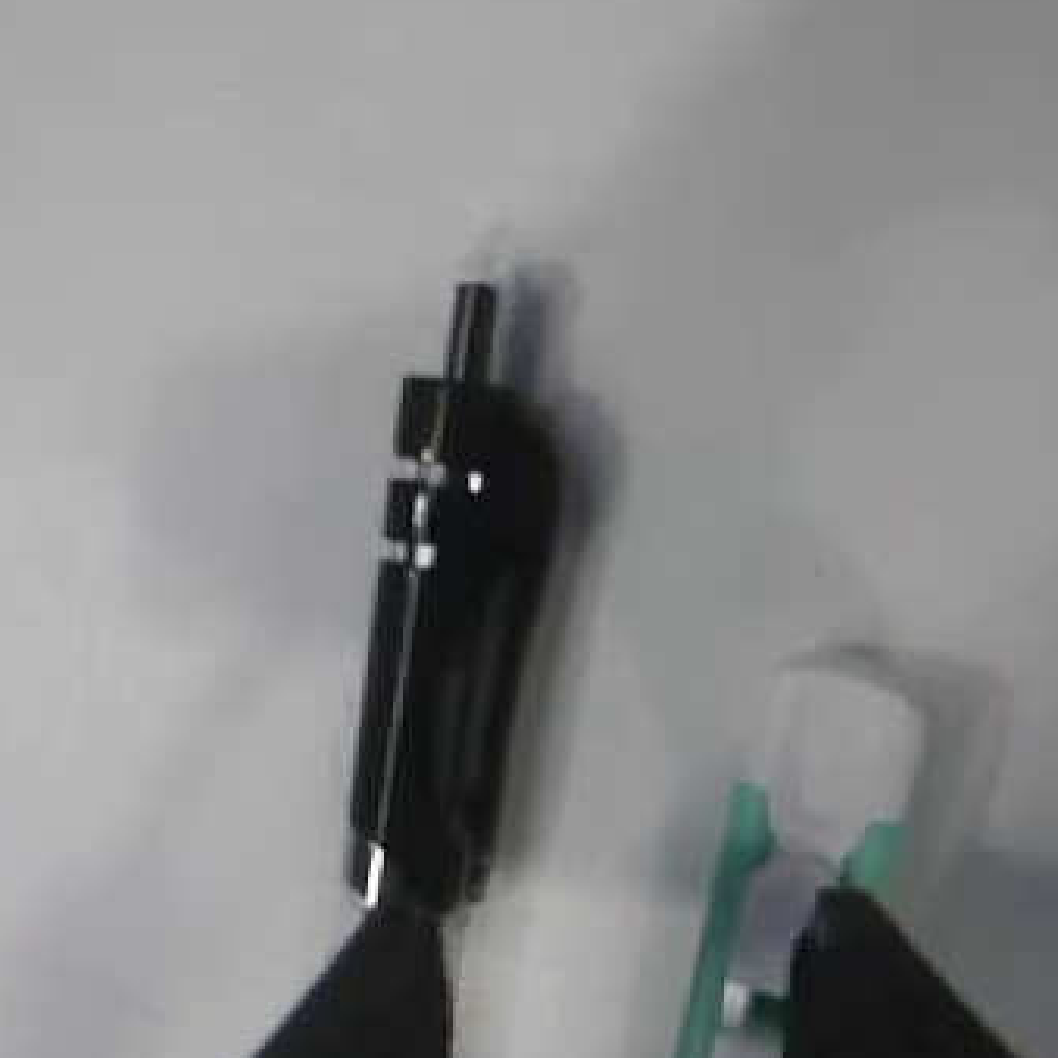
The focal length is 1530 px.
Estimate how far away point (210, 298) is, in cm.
14.7
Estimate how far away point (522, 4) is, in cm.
14.0
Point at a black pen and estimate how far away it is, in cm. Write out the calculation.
Position in the image: (444, 681)
Opposite edges: (374, 586), (541, 607)
Span in pixels = √((541 − 374)² + (607 − 586)²) = 168 px
Real span ≈ 1.5 cm
Distance = focal length × real span ÷ span in pixels = 1530 × 1.5 ÷ 168 = 13.7 cm
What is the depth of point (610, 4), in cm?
13.9
